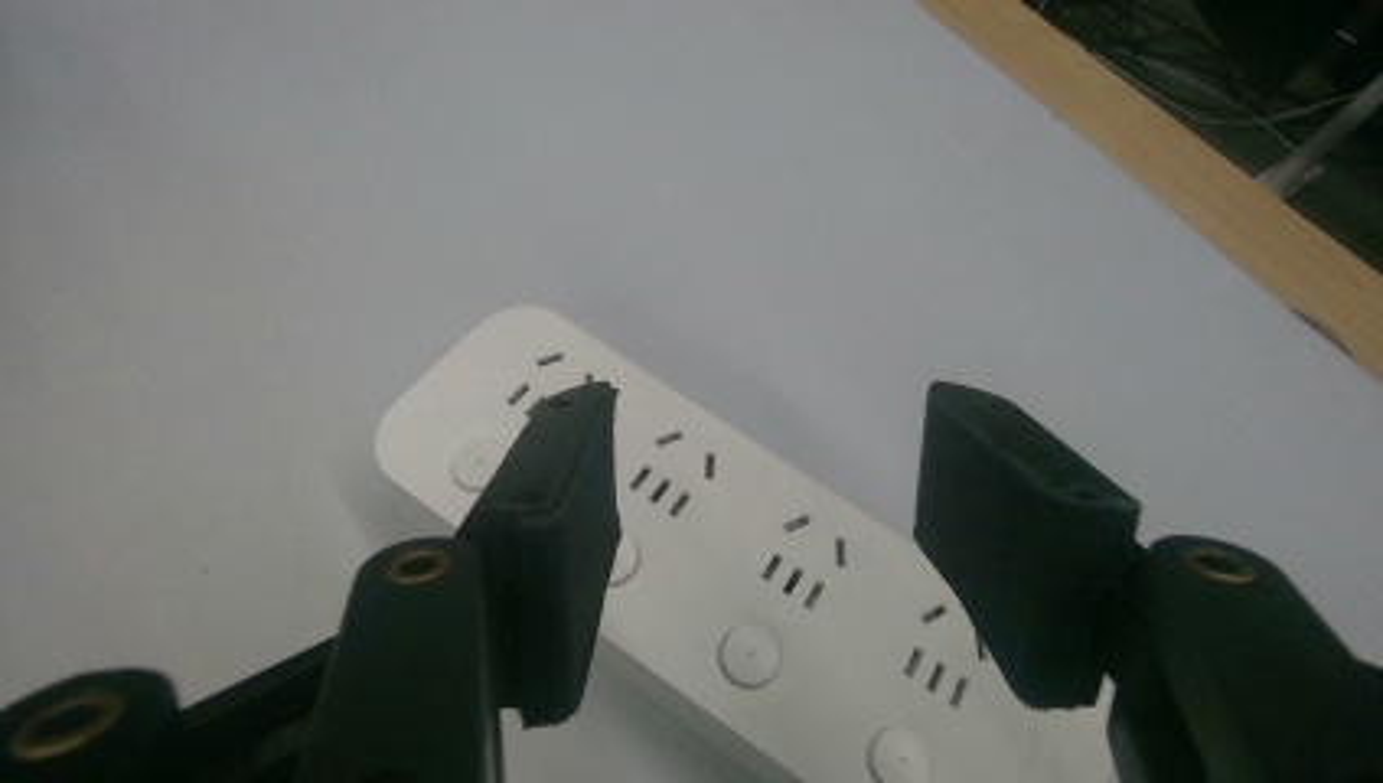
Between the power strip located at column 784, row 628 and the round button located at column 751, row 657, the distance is 1 centimeter.
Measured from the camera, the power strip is 18 centimeters away.
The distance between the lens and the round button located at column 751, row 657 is 17 centimeters.
